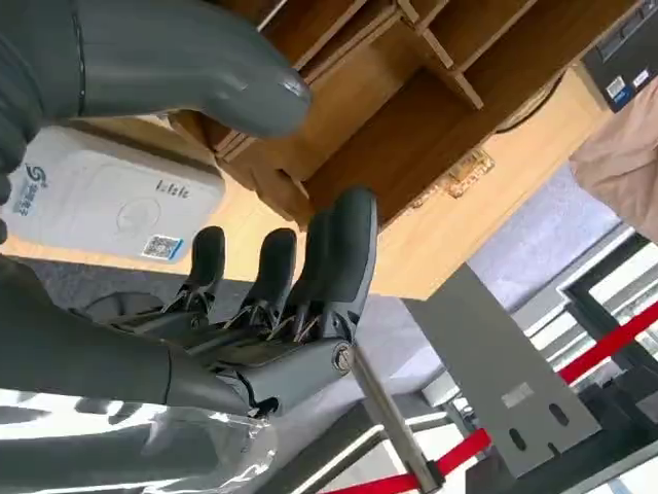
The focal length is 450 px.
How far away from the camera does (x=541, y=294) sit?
10.587 ft

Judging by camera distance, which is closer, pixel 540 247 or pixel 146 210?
pixel 146 210

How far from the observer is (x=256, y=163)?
0.234 m

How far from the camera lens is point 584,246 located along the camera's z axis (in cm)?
297.3

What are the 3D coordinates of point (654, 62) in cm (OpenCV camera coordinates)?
(31.9, -18.1, 45.0)

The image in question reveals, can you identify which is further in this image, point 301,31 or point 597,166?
point 597,166

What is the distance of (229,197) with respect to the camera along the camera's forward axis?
34.6cm

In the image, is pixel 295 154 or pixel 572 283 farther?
pixel 572 283

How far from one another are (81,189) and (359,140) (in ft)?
0.545

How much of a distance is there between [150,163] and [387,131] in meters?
0.143

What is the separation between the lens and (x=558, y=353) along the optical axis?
3368mm

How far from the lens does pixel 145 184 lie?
27.4 centimetres

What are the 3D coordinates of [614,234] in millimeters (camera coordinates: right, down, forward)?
(1858, -83, 2972)

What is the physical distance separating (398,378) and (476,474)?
2152 mm

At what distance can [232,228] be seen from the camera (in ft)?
1.226

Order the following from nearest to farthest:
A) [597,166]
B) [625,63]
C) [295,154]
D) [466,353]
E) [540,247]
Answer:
1. [295,154]
2. [625,63]
3. [597,166]
4. [466,353]
5. [540,247]

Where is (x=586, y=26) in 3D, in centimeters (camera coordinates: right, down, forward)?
(11.2, -9.6, 19.8)

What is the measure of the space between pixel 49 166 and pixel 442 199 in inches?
14.75

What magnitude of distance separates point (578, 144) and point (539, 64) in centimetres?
38.4

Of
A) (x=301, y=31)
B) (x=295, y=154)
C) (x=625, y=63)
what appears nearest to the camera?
(x=301, y=31)

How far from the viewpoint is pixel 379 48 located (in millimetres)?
225

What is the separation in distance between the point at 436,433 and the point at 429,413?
0.160 m

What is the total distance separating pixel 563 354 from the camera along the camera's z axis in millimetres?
3344
